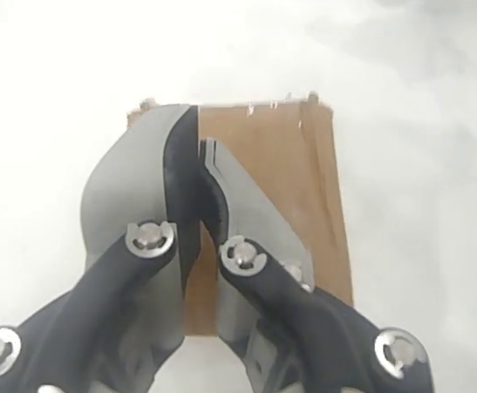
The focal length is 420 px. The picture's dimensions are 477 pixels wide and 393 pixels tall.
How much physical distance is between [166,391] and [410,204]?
0.510 feet

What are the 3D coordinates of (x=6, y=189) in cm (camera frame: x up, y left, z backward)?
(0.3, 13.5, -23.3)

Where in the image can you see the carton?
(300, 186)

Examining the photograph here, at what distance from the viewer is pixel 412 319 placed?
21.6 centimetres

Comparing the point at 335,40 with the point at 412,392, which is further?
the point at 335,40

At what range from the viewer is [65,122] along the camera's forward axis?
0.788ft

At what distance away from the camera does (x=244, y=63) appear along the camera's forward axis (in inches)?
9.67

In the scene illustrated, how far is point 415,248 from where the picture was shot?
8.78 inches

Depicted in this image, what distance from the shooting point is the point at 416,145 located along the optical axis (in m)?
0.234

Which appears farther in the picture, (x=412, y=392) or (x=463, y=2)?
(x=463, y=2)

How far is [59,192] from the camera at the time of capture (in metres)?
0.232

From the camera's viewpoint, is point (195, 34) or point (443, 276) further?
point (195, 34)

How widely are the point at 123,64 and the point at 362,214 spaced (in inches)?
6.47

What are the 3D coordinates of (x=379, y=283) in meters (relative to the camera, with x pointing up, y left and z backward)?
(-0.043, -0.070, -0.220)

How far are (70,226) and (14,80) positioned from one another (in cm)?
10.5

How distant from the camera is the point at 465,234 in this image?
22.4 centimetres

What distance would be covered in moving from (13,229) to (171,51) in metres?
0.140

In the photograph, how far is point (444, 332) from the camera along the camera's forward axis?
0.704 feet
